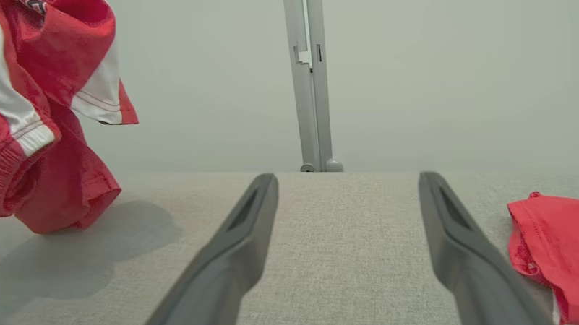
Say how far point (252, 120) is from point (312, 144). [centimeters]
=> 14.7
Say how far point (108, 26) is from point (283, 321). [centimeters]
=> 26.9
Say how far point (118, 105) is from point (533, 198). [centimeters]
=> 40.0
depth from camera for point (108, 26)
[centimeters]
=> 29.8
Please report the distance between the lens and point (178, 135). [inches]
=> 35.2
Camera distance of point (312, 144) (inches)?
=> 32.4
